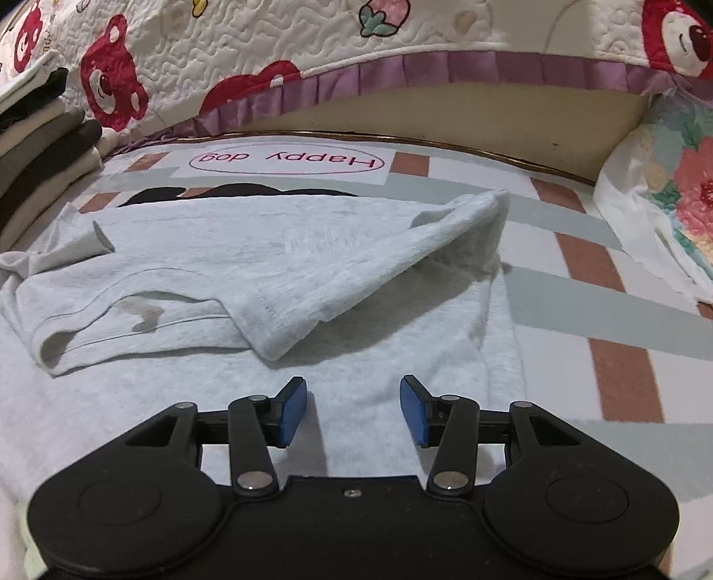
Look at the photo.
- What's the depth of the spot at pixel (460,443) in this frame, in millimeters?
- 70 mm
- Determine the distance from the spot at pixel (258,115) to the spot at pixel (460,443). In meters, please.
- 0.516 m
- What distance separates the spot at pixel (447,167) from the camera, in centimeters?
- 36.3 cm
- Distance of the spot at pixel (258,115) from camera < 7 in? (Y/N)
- N
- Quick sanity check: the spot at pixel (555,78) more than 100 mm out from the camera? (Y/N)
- Y
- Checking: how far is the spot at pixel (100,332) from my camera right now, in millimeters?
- 189 mm
